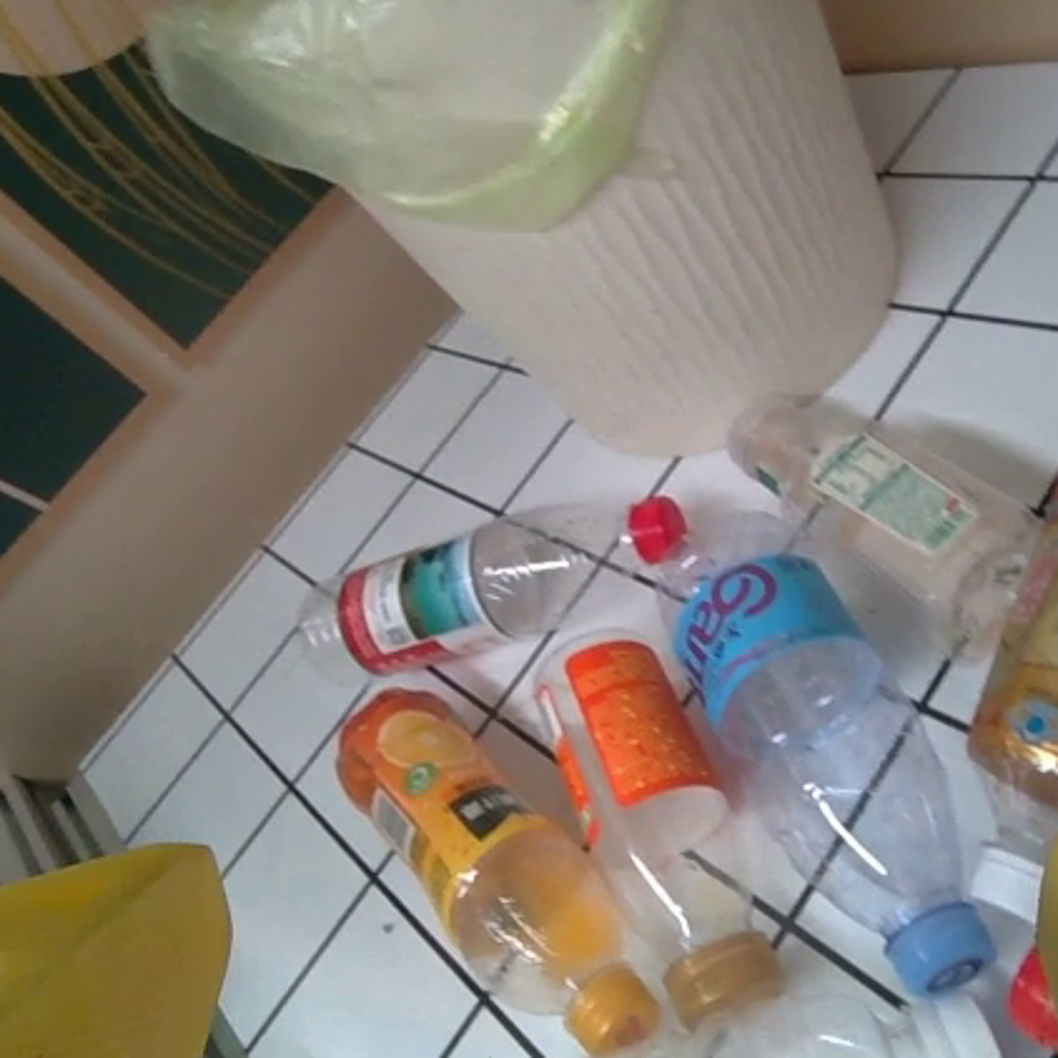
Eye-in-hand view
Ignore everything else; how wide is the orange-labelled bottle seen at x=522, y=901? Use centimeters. ~5.8 centimetres
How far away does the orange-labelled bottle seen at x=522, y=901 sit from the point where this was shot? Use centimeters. ~38.7 centimetres
